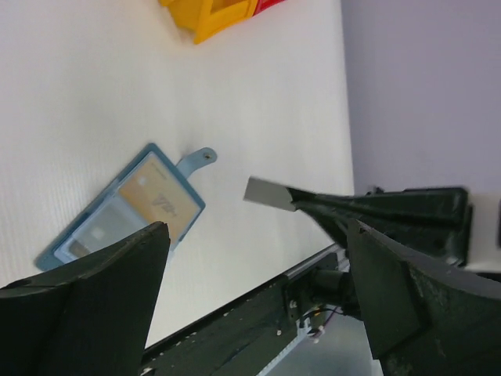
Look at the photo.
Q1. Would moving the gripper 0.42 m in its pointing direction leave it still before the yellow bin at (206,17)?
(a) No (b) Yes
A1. (a)

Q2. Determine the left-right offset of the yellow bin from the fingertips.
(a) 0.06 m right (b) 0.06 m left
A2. (b)

